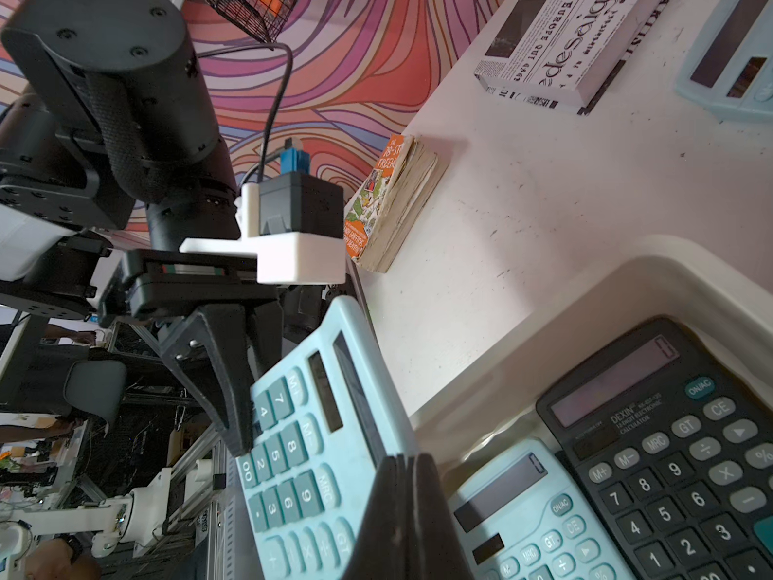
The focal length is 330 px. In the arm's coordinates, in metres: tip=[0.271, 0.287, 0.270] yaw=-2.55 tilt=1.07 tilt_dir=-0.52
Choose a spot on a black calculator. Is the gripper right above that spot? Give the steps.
Black calculator: pixel (715, 496)
Spot straight below the gripper: (594, 463)
Offset right in the picture ≈ 0.065 m
Offset up in the picture ≈ -0.015 m
Picture right, in the arm's axes = (cos(yaw), sin(yaw)) = (cos(-2.55), sin(-2.55)) = (-0.830, -0.558)
Picture up, in the arm's axes = (-sin(yaw), cos(yaw)) = (0.558, -0.830)
Move = offset right × picture right + offset up × picture up = 0.065 × (-0.830, -0.558) + (-0.015) × (0.558, -0.830) = (-0.062, -0.024) m
Goal = tip + move = (0.271, 0.287) + (-0.062, -0.024) = (0.209, 0.263) m
Length of the move = √((-0.062)² + (-0.024)²) = 0.066 m
Lined up (within 0.02 m)? 0.066 ≥ 0.02, so no
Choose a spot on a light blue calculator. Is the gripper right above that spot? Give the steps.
Light blue calculator: pixel (530, 532)
Spot straight below the gripper: (594, 463)
Offset right in the picture ≈ -0.056 m
Offset up in the picture ≈ -0.047 m
Picture right, in the arm's axes = (cos(yaw), sin(yaw)) = (cos(-2.55), sin(-2.55)) = (-0.830, -0.558)
Picture up, in the arm's axes = (-sin(yaw), cos(yaw)) = (0.558, -0.830)
Move = offset right × picture right + offset up × picture up = -0.056 × (-0.830, -0.558) + (-0.047) × (0.558, -0.830) = (0.020, 0.070) m
Goal = tip + move = (0.271, 0.287) + (0.020, 0.070) = (0.291, 0.357) m
Length of the move = √(0.020² + 0.070²) = 0.073 m
Lined up (within 0.02 m)? 0.073 ≥ 0.02, so no
